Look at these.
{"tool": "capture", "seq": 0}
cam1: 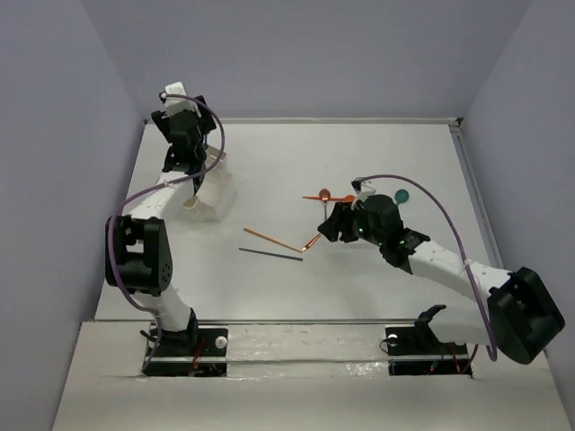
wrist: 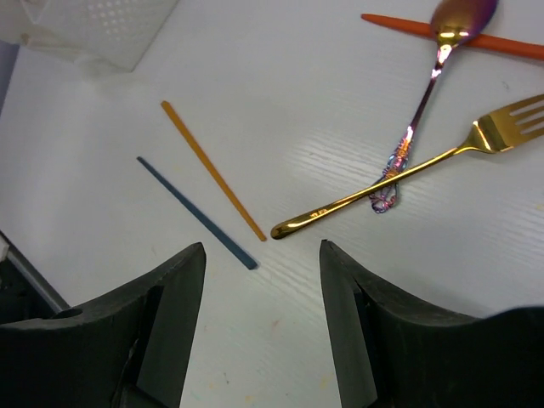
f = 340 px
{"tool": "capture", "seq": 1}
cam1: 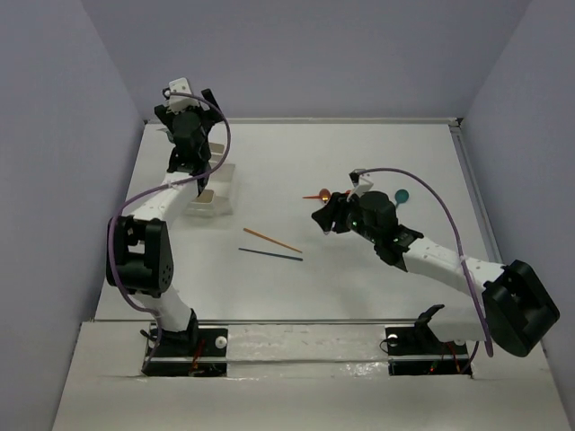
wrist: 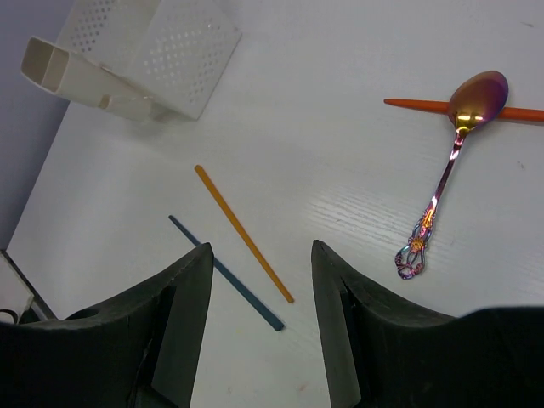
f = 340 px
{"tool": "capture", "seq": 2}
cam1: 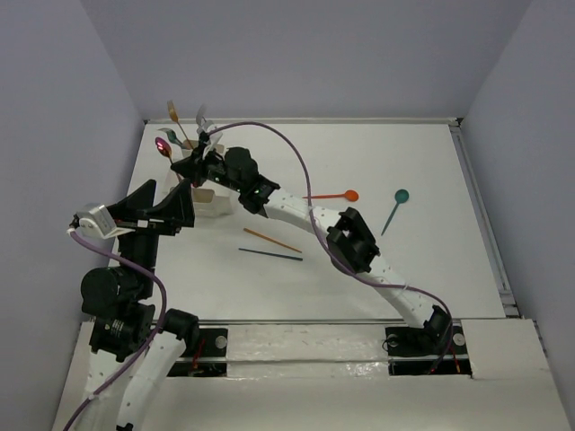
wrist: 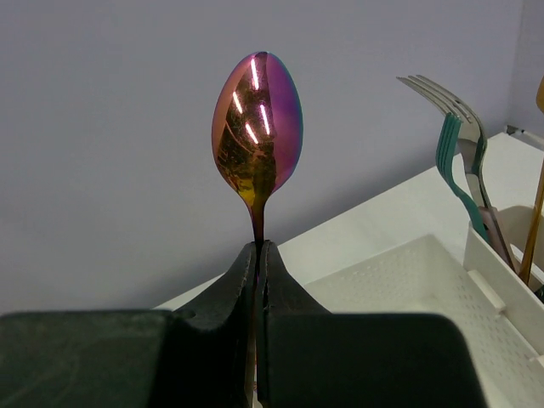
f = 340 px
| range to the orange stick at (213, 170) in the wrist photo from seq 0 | 12.0in |
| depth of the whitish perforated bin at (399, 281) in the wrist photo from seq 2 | 11.8in |
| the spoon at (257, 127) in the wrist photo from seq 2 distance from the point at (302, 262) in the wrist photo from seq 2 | 12.6in |
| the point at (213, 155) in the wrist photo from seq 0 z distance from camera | 12.2in |
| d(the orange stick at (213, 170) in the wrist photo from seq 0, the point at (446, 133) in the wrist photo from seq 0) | 7.4in |
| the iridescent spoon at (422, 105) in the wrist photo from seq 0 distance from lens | 8.5in |
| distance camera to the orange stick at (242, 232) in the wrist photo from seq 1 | 12.6in |
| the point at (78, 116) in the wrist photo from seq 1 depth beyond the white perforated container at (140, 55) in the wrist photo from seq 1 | 9.2in |
